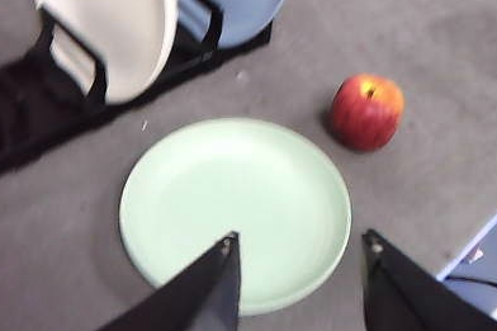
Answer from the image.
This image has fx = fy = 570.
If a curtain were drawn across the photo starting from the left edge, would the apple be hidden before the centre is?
no
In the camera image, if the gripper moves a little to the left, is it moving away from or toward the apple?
away from
